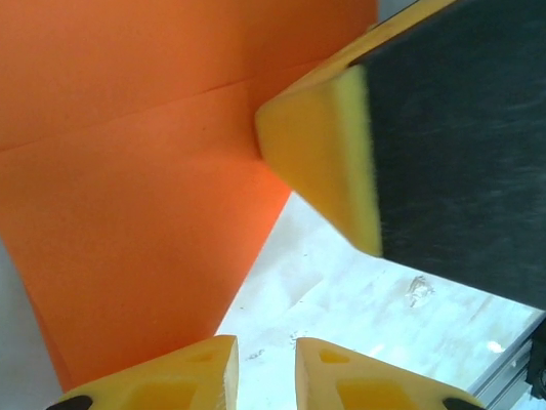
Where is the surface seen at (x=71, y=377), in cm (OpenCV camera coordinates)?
(-4.6, 3.9, 8.9)

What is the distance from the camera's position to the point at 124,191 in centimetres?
8.4

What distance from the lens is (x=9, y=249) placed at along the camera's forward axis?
74 mm

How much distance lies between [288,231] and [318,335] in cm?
4.4

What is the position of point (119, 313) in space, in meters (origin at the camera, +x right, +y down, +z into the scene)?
(-0.035, 0.025, 0.091)

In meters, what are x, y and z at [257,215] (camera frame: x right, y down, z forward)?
(-0.004, 0.003, 0.106)

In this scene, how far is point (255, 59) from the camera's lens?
0.092 metres

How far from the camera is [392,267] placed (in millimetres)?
150

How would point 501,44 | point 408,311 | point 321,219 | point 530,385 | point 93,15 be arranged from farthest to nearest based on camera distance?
point 530,385 → point 408,311 → point 321,219 → point 93,15 → point 501,44

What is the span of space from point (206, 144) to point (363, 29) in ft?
0.177

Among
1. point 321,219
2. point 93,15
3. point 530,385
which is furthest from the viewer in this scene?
point 530,385

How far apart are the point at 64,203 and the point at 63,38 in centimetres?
3.0

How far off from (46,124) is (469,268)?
77 millimetres

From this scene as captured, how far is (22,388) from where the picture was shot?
0.084 meters

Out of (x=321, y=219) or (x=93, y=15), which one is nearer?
(x=93, y=15)

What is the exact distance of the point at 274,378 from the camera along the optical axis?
0.426 feet

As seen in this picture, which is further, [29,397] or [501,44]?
[29,397]

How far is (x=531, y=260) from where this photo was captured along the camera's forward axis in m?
0.059

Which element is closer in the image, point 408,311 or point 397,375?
point 397,375

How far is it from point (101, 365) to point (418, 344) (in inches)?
5.49

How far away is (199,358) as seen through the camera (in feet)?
0.261

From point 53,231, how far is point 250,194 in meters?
0.046

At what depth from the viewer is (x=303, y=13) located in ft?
0.316
